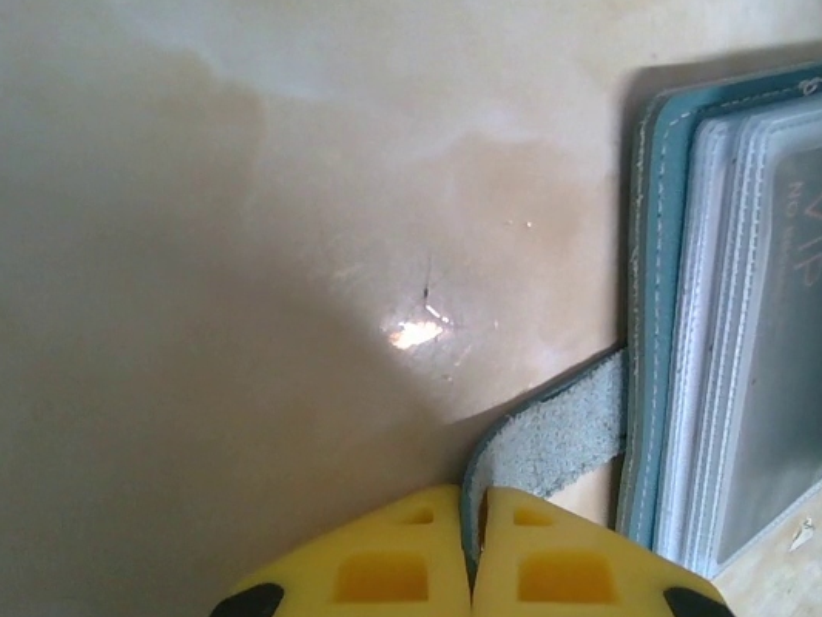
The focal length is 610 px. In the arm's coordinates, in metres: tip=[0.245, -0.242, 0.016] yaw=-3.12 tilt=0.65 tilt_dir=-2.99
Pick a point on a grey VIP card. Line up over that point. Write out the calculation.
Grey VIP card: pixel (818, 279)
Spot straight below the gripper: (461, 510)
Error right in the image ≈ 0.057 m
Error up in the image ≈ 0.034 m
Image right, in the arm's axes = (cos(yaw), sin(yaw)) = (cos(-3.12), sin(-3.12)) = (-1.000, -0.022)
Image up, in the arm's axes = (-sin(yaw), cos(yaw)) = (0.022, -1.000)
Move = error right × image right + error up × image up = 0.057 × (-1.000, -0.022) + 0.034 × (0.022, -1.000) = (-0.056, -0.035) m
Goal = tip + move = (0.245, -0.242) + (-0.056, -0.035) = (0.189, -0.277) m
Length of the move = √((-0.056)² + (-0.035)²) = 0.066 m
Lined up already (within 0.02 m)? 0.066 ≥ 0.02, so no
